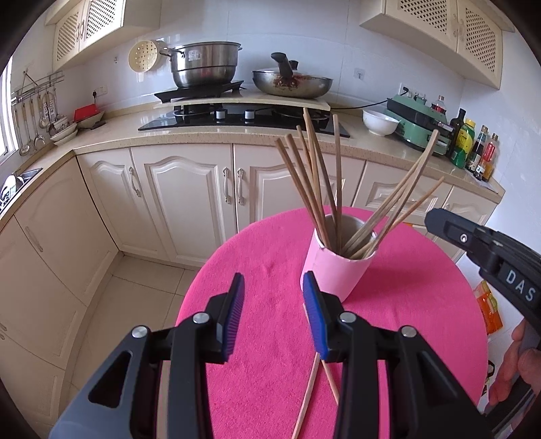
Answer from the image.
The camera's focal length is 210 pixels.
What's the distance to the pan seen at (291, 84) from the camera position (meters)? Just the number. 0.571
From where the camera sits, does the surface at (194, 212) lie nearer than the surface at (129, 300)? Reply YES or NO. YES.
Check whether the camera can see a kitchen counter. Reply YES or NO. YES.
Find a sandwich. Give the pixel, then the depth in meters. Not in the image.
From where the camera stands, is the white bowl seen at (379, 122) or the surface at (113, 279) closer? white bowl seen at (379, 122)
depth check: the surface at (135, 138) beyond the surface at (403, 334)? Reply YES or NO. YES.
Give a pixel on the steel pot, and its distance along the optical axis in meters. (203, 68), 0.567 metres
